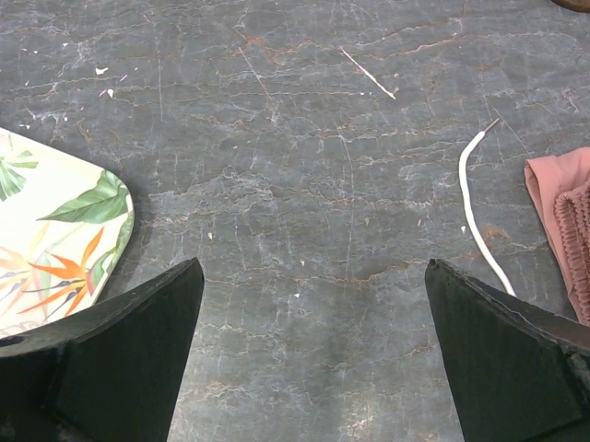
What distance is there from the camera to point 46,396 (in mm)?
66

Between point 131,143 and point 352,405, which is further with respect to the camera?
point 131,143

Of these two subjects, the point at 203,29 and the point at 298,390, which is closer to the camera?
the point at 298,390

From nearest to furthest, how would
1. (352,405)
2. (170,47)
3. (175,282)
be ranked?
(175,282) → (352,405) → (170,47)

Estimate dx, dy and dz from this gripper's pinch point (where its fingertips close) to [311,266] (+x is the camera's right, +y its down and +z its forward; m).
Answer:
(0.005, 0.016, 0.143)

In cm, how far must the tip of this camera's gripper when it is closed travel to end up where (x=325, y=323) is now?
14.3

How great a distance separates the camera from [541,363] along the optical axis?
0.234ft

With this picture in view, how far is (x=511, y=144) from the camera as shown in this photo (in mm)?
310

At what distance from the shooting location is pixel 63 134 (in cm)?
33.8

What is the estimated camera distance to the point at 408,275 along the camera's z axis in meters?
0.285

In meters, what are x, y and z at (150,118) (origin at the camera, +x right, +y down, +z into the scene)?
(-0.120, -0.085, 0.338)

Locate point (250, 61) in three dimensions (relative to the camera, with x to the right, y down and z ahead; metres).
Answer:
(-0.038, -0.139, 0.348)

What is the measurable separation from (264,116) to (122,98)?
123 millimetres

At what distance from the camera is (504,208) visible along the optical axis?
29.5cm

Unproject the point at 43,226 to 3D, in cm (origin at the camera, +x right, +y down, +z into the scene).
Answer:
(-19.0, 0.4, 31.0)

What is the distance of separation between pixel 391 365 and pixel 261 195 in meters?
0.156

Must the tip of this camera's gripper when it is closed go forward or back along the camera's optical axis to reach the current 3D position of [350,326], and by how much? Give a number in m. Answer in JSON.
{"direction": "forward", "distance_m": 0.129}

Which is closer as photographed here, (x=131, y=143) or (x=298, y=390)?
(x=298, y=390)

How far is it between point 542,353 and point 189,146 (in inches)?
11.82

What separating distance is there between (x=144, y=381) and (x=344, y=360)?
19.3 cm

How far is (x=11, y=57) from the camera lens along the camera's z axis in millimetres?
365

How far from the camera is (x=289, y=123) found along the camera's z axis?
1.074ft

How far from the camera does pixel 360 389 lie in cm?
26.6

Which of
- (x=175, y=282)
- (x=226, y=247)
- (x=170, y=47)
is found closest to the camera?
(x=175, y=282)

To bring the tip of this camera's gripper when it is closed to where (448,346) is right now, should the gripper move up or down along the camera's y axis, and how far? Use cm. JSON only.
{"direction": "down", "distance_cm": 2.3}

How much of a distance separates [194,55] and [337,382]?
293mm

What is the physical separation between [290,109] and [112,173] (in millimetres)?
147
